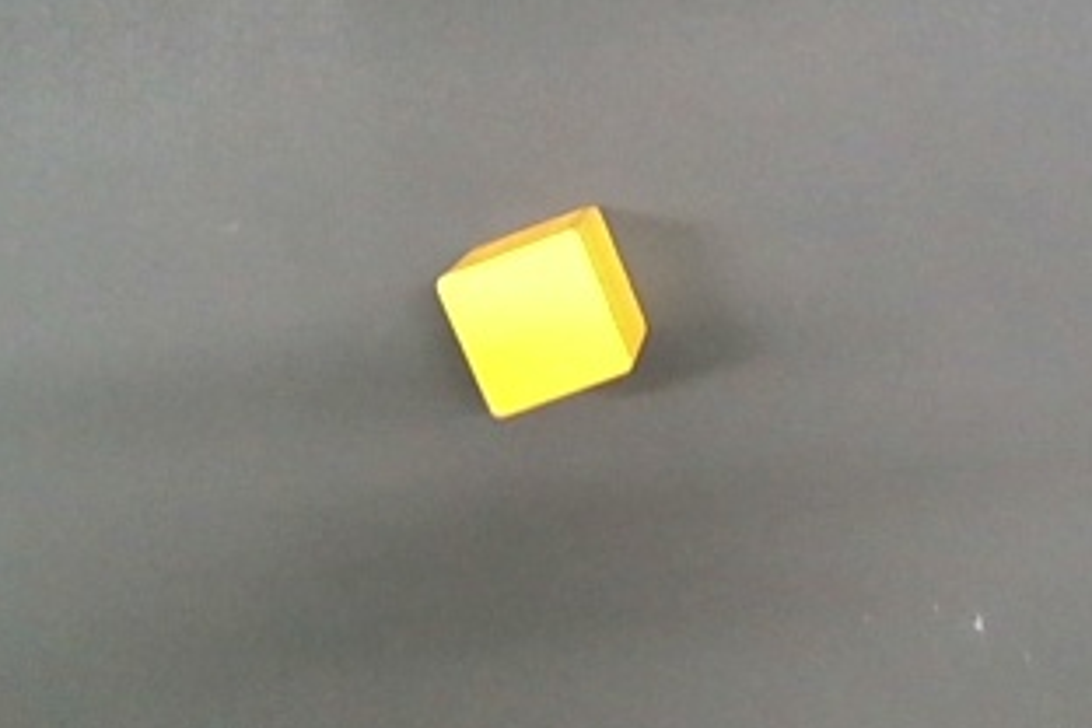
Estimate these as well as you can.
is the yellow block over 11 centimetres wide
(yes/no) no
